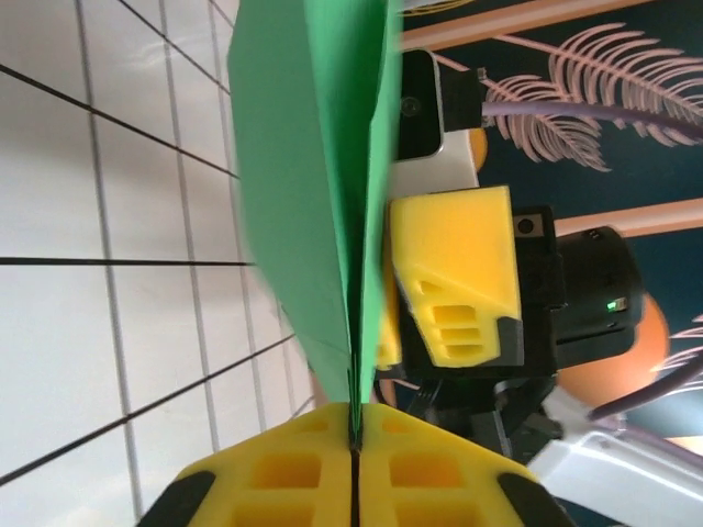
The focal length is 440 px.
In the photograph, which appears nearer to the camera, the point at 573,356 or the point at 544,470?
the point at 573,356

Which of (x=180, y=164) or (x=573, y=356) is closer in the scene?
(x=573, y=356)

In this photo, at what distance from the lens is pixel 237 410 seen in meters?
0.420

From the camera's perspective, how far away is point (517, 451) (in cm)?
25.4

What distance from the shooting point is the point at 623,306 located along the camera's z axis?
205 mm

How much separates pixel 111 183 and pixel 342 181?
0.265m

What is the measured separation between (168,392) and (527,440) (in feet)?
0.811

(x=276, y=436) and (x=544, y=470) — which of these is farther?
(x=544, y=470)

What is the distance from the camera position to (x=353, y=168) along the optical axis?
8.2cm

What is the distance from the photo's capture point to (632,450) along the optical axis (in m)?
0.275

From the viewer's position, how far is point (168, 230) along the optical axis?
347 mm

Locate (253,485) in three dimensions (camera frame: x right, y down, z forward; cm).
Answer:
(-1.4, 3.2, 6.4)

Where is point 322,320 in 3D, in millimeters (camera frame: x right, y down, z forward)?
(-6, 11, 92)

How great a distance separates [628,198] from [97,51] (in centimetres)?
70.0

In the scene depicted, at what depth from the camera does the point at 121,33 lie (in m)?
0.321

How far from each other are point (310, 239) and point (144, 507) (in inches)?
11.04

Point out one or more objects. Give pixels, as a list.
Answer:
- paper (313, 165)

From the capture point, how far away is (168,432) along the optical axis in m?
0.313
